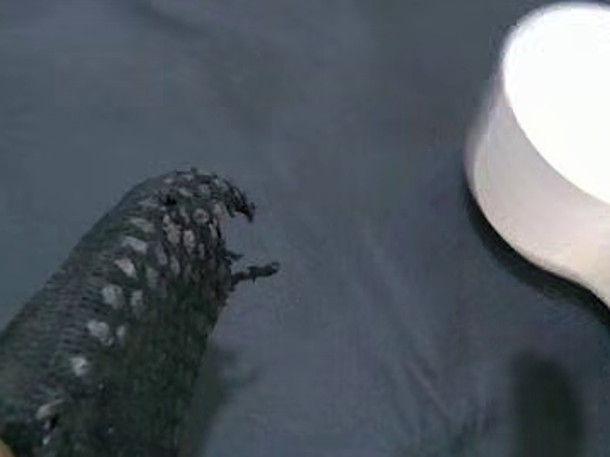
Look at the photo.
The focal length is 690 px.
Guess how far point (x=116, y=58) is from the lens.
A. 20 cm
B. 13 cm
A.

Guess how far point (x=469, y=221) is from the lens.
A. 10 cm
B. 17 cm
B.

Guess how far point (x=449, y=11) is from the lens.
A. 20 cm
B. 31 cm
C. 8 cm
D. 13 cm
A.

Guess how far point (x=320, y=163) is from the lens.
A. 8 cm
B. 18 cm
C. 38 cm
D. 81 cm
B.

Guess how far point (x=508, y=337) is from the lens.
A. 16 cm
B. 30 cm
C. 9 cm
A.

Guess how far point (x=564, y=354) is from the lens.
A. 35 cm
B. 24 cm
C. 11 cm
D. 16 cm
D.

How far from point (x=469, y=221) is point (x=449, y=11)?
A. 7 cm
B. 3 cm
A.

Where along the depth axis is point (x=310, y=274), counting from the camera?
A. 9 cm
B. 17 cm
B.

